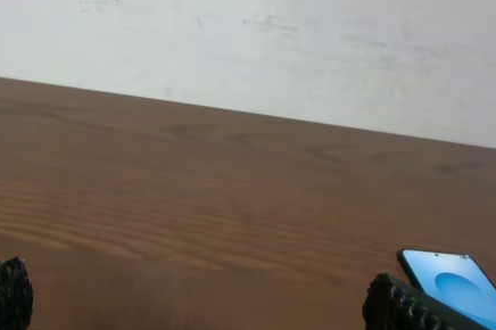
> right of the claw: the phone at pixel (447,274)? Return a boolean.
True
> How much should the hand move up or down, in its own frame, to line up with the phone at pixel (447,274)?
16.7cm down
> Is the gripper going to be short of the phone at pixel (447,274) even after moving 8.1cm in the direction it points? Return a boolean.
True
